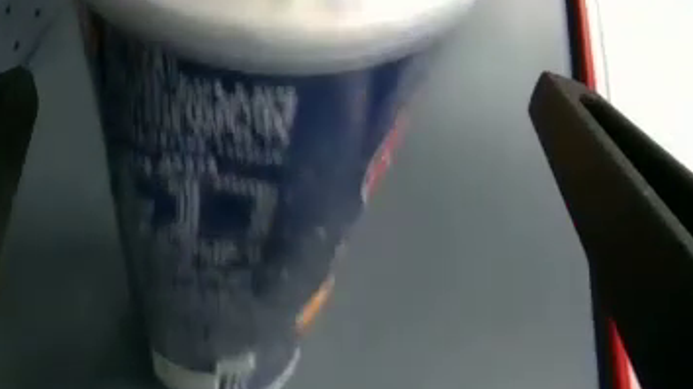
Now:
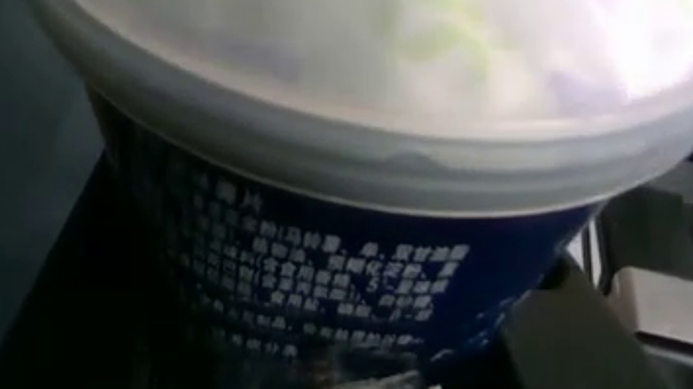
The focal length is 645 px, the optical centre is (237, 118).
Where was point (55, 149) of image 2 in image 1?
hidden
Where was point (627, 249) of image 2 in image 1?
out of view
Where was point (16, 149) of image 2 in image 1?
hidden
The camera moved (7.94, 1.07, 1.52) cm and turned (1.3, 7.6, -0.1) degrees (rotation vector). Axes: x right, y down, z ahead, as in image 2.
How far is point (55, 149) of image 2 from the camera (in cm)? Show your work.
Same point in image 1: hidden, so can't triangulate
Depth by eye ≈ 30.2 cm
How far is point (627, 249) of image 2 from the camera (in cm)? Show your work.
Same point in image 1: out of view, so can't triangulate
Depth by eye ≈ 48.5 cm
